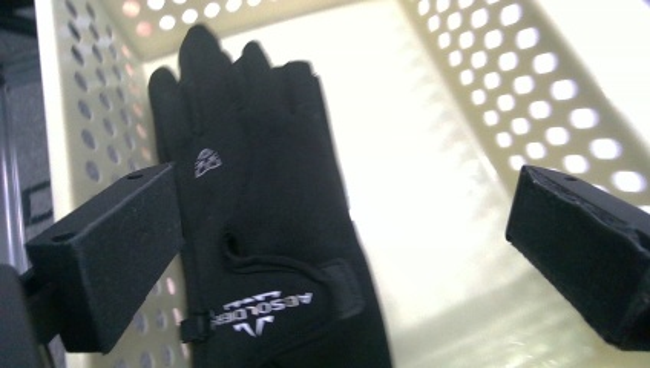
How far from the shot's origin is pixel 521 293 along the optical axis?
0.586 feet

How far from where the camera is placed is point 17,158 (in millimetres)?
780

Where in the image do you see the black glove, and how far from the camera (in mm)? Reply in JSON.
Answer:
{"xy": [261, 223], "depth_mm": 155}

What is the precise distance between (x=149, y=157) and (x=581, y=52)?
0.22 m

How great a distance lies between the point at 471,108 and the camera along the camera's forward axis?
0.670 feet

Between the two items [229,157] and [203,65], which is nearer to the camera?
[229,157]

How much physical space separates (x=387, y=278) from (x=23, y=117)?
1028mm

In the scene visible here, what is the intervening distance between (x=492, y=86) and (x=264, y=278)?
157 mm

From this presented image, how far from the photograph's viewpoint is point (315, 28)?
0.776ft

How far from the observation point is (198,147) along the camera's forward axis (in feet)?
0.57

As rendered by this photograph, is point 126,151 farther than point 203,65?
No

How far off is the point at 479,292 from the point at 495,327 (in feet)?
0.06

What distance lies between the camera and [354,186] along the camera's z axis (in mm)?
197

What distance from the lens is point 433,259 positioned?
184 mm

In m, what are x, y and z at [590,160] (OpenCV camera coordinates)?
(0.115, -0.010, 0.143)

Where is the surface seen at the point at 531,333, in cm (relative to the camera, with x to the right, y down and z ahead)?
(10.7, 7.8, 17.2)

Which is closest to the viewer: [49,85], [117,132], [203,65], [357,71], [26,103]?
[49,85]

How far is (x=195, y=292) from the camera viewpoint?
0.15 meters
